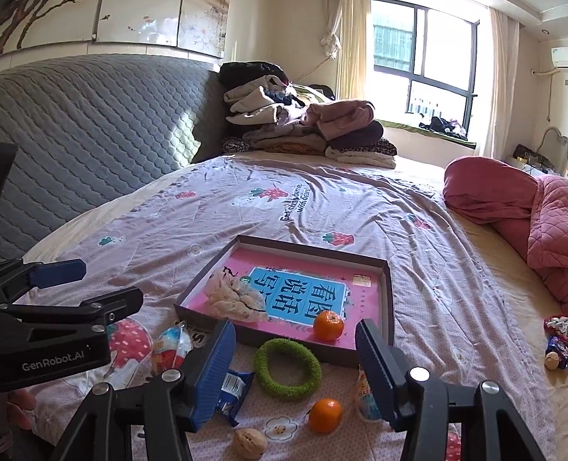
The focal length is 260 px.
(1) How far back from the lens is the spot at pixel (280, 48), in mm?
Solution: 2373
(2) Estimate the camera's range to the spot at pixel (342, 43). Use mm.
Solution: 2138
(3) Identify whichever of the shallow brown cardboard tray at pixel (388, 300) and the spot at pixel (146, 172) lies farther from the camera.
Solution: spot at pixel (146, 172)
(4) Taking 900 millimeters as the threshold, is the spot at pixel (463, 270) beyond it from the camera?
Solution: No.
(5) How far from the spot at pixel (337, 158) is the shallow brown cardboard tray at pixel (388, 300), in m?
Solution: 1.038
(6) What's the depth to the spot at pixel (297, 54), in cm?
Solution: 235.9
